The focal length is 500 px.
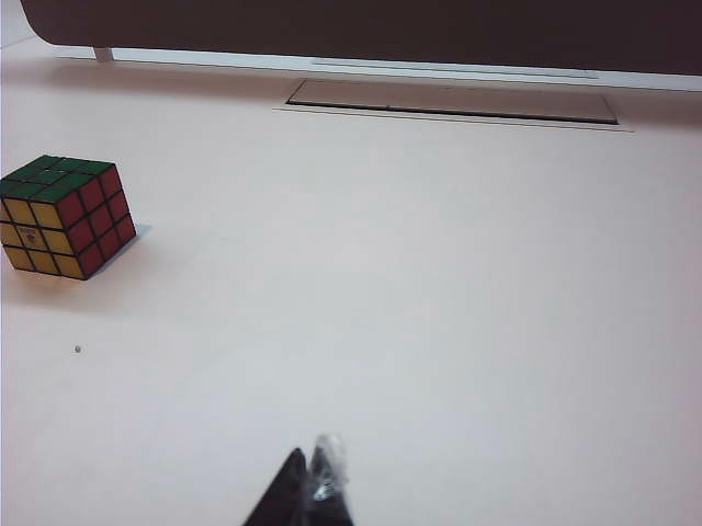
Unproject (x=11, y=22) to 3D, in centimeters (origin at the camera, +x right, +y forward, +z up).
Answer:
(-66.1, 94.7, 45.8)

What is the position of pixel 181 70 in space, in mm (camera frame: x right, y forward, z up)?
(-244, 697, 266)

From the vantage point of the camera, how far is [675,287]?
321 mm

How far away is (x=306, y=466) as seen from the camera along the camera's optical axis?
22.1cm

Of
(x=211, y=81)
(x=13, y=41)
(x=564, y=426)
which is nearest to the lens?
(x=564, y=426)

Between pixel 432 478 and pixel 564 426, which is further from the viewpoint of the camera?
pixel 564 426

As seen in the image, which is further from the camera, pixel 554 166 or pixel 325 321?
pixel 554 166

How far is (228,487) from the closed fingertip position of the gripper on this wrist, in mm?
140

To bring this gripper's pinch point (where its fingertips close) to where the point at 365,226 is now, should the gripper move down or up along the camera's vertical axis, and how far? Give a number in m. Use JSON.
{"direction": "up", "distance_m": 0.064}

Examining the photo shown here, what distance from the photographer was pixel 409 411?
0.804 ft

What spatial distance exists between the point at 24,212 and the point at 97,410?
5.47 inches

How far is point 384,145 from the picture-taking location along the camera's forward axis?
50.0 centimetres

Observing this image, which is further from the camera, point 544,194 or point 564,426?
point 544,194

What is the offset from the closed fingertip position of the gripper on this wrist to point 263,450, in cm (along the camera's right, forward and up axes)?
(-3.4, 13.2, -4.9)

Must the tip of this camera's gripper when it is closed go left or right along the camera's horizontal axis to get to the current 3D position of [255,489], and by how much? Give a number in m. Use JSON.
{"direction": "left", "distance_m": 0.035}

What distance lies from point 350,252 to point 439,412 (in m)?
0.14

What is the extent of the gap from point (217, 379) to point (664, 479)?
21.3cm

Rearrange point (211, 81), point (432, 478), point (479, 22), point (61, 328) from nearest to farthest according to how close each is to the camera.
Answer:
point (432, 478)
point (61, 328)
point (479, 22)
point (211, 81)

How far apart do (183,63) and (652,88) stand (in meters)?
0.64

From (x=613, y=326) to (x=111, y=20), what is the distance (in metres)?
0.73

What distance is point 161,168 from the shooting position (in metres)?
0.46

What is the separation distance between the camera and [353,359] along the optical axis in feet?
0.89

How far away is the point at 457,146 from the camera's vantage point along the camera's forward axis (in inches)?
19.58

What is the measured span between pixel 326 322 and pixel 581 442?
14.5 cm

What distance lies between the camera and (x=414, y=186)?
430mm

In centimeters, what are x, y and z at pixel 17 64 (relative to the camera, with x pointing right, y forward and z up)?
(-49.5, 72.4, 28.7)

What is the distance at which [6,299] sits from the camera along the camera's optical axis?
1.023 feet
